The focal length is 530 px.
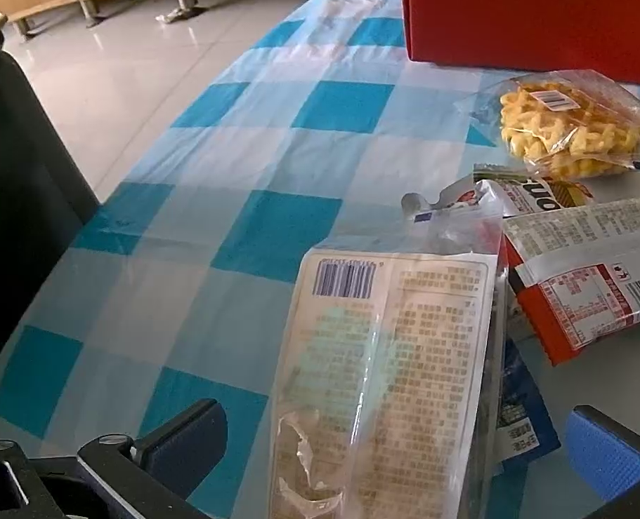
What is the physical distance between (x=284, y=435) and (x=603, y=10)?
0.306m

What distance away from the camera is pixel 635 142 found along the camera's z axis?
22.5 centimetres

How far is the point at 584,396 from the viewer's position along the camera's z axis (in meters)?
0.187

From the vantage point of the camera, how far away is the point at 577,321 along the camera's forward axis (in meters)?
0.166

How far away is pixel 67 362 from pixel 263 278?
117mm

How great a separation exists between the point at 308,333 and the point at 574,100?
0.196 metres

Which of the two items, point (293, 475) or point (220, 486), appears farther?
point (220, 486)

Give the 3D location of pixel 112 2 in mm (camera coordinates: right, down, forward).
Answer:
(-660, -783, 1387)

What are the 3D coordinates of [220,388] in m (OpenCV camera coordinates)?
(-0.045, 0.056, 0.226)

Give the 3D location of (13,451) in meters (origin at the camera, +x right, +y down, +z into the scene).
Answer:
(-0.063, 0.037, 0.088)

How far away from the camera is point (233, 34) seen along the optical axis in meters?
1.063

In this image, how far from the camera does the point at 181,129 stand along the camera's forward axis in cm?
35.8

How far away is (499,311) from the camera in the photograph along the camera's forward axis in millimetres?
176

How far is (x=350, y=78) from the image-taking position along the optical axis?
354 millimetres

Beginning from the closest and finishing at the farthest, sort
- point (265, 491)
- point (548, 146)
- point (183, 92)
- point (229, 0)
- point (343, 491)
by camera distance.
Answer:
point (343, 491) < point (265, 491) < point (548, 146) < point (183, 92) < point (229, 0)

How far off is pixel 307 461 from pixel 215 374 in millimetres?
84

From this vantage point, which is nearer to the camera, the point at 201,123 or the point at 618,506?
the point at 618,506

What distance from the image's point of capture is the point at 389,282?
6.86 inches

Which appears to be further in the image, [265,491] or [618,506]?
[265,491]

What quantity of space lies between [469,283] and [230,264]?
139mm

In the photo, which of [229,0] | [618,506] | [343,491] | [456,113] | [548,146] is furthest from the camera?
[229,0]

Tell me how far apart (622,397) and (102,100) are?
3.614 feet

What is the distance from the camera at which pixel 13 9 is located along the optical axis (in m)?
1.355
